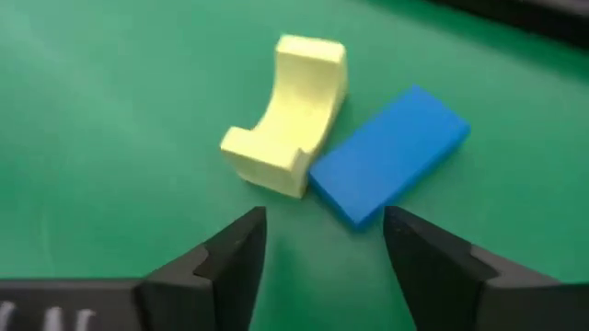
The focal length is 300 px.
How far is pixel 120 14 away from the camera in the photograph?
0.213 metres

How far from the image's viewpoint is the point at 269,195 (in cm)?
13.2

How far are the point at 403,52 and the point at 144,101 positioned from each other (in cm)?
14.6

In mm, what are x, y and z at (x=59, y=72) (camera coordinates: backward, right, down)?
(-193, -156, -63)

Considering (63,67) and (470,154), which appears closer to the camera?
(470,154)

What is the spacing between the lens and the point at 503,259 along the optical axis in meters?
0.065

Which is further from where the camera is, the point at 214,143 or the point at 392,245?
the point at 214,143

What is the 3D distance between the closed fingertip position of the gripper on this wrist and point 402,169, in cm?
3.4

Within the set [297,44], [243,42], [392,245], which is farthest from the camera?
[243,42]

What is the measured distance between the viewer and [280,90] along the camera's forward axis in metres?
0.128

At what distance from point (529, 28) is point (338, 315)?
6.42 inches

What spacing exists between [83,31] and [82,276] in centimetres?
17.6

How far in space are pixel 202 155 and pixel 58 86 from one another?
0.122 metres

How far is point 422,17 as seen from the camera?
0.167 meters

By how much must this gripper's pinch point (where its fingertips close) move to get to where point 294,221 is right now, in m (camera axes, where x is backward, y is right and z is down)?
(-0.016, -0.011, 0.004)

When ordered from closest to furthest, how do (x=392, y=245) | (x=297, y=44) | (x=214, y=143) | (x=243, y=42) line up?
1. (x=392, y=245)
2. (x=297, y=44)
3. (x=214, y=143)
4. (x=243, y=42)

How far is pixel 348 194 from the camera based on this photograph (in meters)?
0.110

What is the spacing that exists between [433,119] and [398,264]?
6.0 centimetres

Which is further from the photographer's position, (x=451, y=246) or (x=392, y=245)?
(x=392, y=245)

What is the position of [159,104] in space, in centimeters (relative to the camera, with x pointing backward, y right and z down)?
(-16.7, -7.7, -3.6)

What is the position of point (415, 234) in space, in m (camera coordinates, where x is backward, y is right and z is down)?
(-0.082, 0.033, 0.019)

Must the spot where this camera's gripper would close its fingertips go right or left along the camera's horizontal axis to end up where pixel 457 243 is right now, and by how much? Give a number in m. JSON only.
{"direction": "right", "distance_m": 0.030}

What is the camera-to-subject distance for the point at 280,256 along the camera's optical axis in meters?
0.119

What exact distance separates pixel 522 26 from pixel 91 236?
0.232 m

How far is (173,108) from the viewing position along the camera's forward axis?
0.539ft

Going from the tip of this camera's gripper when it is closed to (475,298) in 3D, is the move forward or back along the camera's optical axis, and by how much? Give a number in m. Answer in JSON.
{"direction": "back", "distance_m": 0.050}

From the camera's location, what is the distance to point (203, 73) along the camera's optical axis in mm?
173
